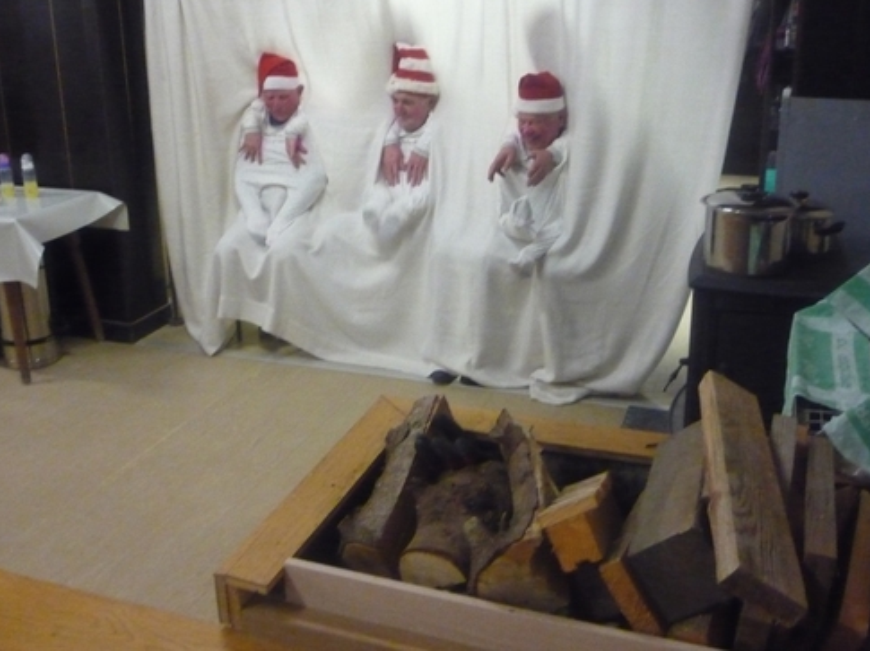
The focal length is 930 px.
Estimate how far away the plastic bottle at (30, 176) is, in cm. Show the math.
Edges: (24, 153), (33, 199)
Actual size: about 21.1 cm
Size in pixels = sqrt((33 - 24)^2 + (199 - 153)^2) = 47 px
Depth = focal length * actual size / size in pixels = 930 * 21.1 / 47 = 417.5 cm
